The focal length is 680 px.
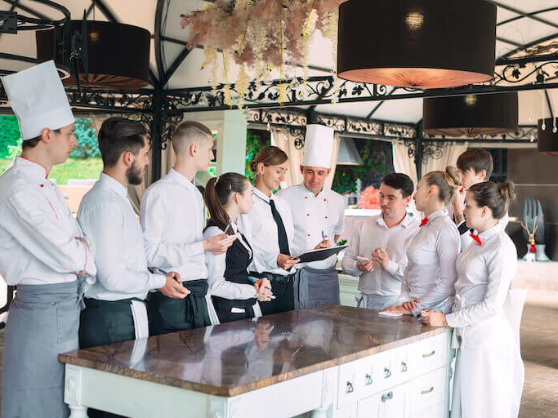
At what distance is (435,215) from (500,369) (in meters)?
0.84

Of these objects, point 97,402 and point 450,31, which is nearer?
point 97,402

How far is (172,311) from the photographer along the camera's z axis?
2966mm

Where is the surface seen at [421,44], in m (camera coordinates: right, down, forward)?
(0.54, -0.62, 2.59)

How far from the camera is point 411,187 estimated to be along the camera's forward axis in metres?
4.15

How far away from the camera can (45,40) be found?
171 inches

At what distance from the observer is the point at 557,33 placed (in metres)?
9.03

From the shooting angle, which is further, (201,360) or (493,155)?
(493,155)

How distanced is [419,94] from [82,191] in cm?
924

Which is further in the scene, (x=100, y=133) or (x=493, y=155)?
(x=493, y=155)

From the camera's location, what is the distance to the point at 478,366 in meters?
3.24

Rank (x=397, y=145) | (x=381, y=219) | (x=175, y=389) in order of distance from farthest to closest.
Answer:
(x=397, y=145) > (x=381, y=219) > (x=175, y=389)

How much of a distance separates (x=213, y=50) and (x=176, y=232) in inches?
92.9

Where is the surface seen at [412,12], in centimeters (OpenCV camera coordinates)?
(50, -74, 258)

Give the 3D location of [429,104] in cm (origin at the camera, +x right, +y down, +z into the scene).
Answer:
(132, -91, 601)

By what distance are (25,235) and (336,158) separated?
940cm

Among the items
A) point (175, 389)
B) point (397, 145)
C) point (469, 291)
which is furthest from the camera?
point (397, 145)

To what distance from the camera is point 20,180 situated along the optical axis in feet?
7.60

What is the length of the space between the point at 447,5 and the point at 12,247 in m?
1.82

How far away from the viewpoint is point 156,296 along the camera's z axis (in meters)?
2.97

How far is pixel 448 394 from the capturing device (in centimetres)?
333

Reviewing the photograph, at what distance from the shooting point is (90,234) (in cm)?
257

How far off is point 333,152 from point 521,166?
3.94m
